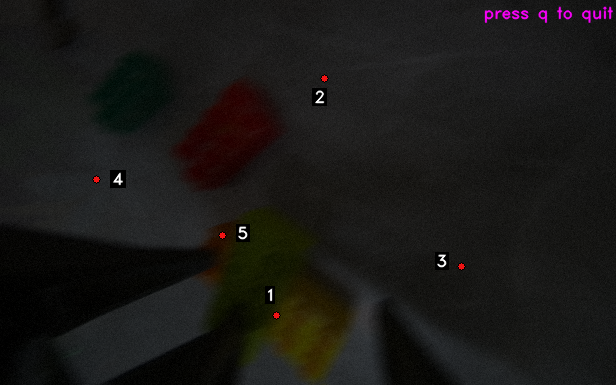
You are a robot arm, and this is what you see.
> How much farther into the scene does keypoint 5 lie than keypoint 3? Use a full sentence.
Along the depth axis, keypoint 5 lies beyond keypoint 3 by 3.3 cm.
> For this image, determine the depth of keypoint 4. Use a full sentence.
Keypoint 4 appears at a camera distance of 22.5 cm.
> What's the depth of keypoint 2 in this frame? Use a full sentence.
The distance between the lens and keypoint 2 is 11.8 cm.
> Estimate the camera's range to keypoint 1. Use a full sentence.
The z-distance from the camera to keypoint 1 is 10.4 cm.
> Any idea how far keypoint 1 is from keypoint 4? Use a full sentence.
A string stretched from keypoint 1 to keypoint 4 would measure 24.8 cm.
